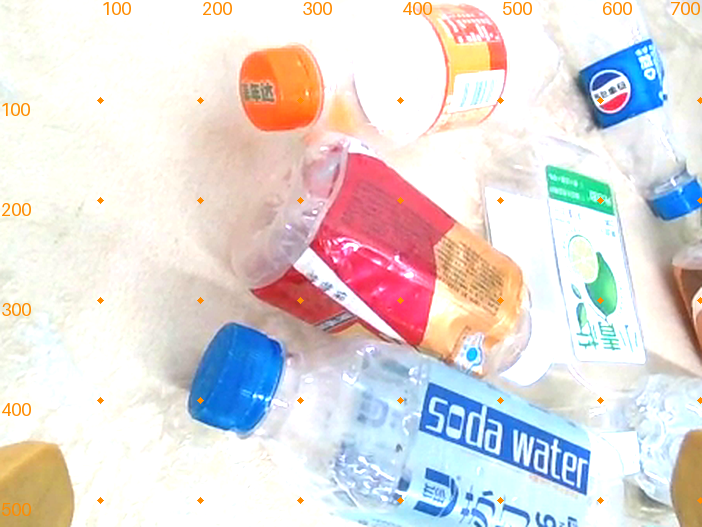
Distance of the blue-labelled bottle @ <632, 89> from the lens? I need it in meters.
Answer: 0.363
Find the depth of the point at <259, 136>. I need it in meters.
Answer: 0.253
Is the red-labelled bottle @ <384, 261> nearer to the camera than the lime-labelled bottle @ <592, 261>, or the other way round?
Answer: red-labelled bottle
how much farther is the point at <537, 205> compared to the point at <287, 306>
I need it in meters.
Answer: 0.070
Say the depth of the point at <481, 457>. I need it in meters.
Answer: 0.200
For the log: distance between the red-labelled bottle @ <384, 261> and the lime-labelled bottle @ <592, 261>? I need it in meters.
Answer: 0.137
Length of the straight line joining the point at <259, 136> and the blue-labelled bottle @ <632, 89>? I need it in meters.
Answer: 0.243
